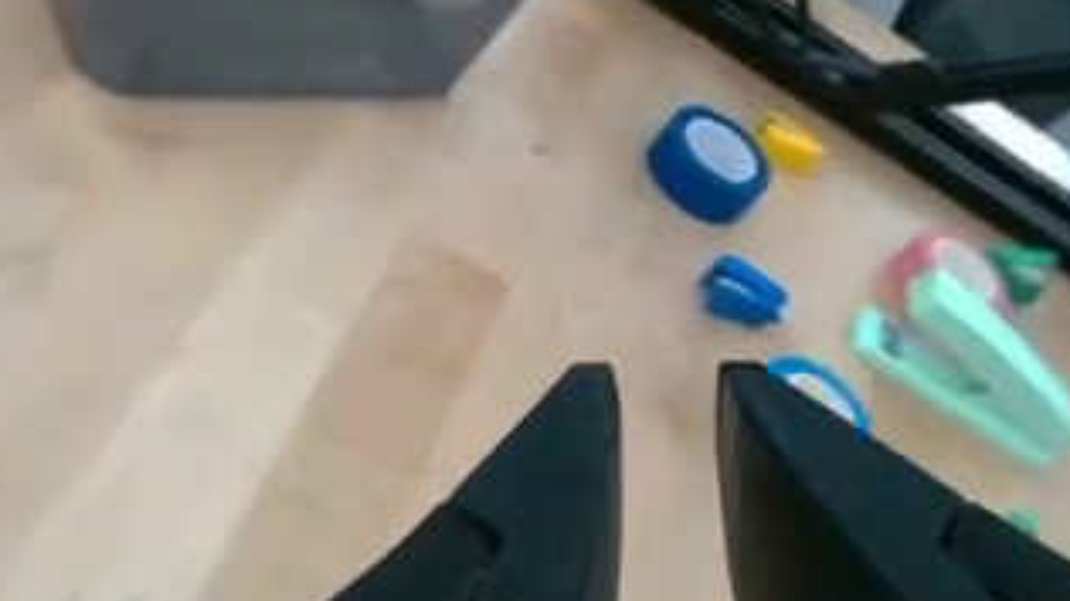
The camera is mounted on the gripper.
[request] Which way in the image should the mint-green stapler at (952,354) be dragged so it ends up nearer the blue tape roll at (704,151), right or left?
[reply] left
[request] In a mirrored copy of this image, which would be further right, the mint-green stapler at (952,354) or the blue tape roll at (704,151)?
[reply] the blue tape roll
